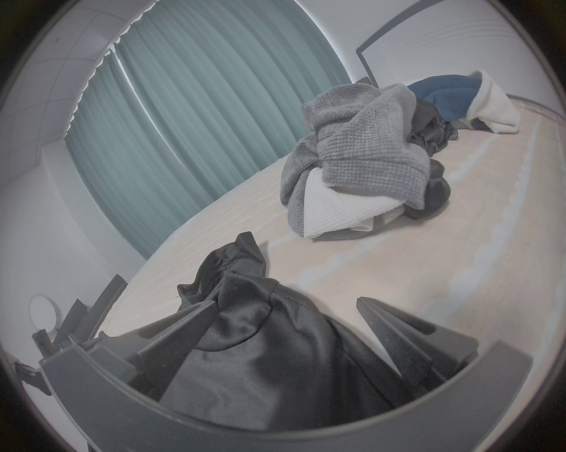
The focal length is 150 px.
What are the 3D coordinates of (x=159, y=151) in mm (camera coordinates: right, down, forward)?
(-1203, -726, 1152)

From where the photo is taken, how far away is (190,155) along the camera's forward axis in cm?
121.6

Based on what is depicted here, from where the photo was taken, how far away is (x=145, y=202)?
55.63 inches

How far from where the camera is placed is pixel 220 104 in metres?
1.009

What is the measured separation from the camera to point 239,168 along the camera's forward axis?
130.9 cm

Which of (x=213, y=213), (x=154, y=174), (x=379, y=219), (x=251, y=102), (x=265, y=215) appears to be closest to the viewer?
(x=379, y=219)

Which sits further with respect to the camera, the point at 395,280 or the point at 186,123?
the point at 186,123

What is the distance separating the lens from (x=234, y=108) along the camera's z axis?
3.402ft

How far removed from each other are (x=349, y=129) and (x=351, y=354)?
14.3 centimetres

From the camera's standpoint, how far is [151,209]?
57.55 inches

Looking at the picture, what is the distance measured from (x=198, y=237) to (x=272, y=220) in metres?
0.358

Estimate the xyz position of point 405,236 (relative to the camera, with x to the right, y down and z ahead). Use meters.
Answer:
(0.100, 0.009, 0.104)

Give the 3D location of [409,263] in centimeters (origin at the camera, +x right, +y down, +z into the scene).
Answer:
(8.9, 2.6, 8.7)

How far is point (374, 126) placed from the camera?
92 millimetres

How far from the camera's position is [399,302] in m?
0.073

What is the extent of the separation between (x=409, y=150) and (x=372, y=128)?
3.1cm

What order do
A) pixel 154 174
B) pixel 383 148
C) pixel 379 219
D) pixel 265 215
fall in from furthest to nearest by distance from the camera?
pixel 154 174 > pixel 265 215 > pixel 379 219 > pixel 383 148

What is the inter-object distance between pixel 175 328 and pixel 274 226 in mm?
197

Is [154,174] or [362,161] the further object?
[154,174]

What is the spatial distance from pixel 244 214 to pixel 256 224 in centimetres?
10.9

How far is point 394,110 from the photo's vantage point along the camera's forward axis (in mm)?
89
